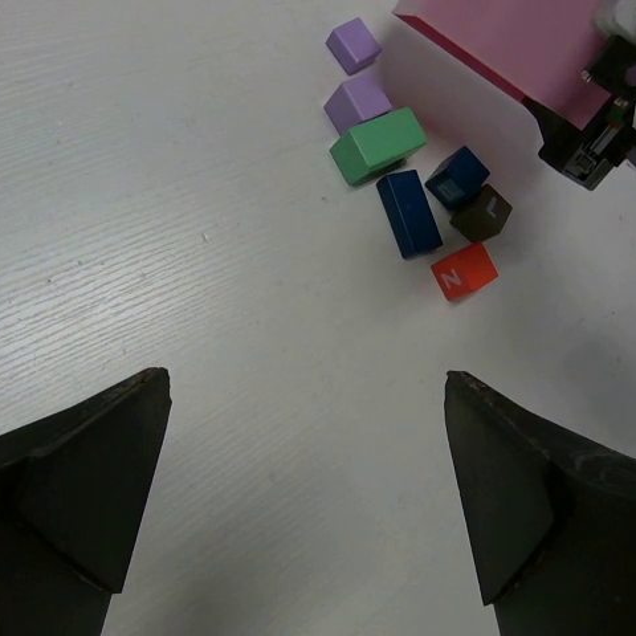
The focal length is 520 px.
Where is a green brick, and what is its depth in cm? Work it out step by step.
Location: (375, 145)
Edge pixels: (338, 165), (416, 122)
Apparent size = √((416 − 338)² + (165 − 122)²) = 89 px
Physical size ≈ 6.4 cm
Depth = focal length × physical size / apparent size = 520 × 6.4 / 89 = 37.4 cm
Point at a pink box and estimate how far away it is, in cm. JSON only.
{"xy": [531, 47], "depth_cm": 32.3}
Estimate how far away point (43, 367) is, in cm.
27.2
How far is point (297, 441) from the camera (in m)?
0.322
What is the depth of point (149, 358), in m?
0.295
